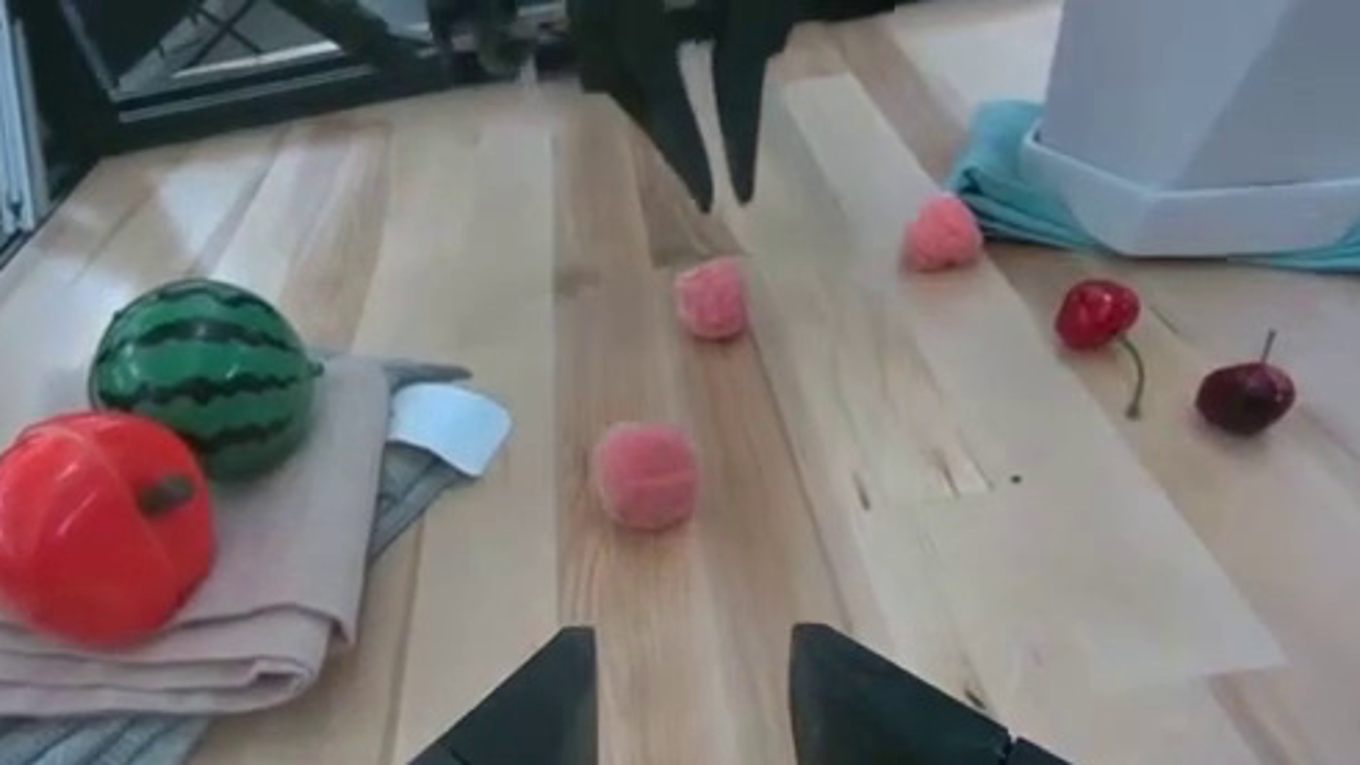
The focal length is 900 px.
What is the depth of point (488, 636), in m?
0.255
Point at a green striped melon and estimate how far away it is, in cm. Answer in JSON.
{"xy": [203, 364], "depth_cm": 25.0}
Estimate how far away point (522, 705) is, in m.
0.082
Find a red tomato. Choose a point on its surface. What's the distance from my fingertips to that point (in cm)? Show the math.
Where the fingertips would meet: at (697, 660), depth ≈ 10.9 cm
Red tomato: at (87, 514), depth ≈ 21.4 cm
Forward = object depth - fingertip depth = 21.4 - 10.9 = 10.5 cm
Right of the fingertips ≈ -13.6 cm
Down from the fingertips ≈ -1.7 cm
Straight-line distance = √(forward² + right² + down²) = √(10.5² + (-13.6)² + (-1.7)²) = 17.3 cm
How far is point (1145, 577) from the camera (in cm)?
23.4
